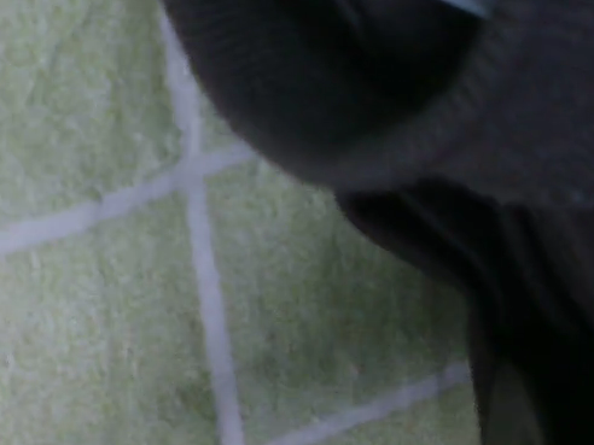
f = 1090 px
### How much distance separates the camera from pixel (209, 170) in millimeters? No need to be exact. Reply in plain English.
Close to 117 mm.

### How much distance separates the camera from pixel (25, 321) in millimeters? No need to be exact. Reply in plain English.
Close to 112 mm.

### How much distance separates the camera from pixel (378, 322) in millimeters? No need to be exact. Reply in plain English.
Close to 137 mm.

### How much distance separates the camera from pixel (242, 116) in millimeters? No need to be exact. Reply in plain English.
Close to 89 mm.

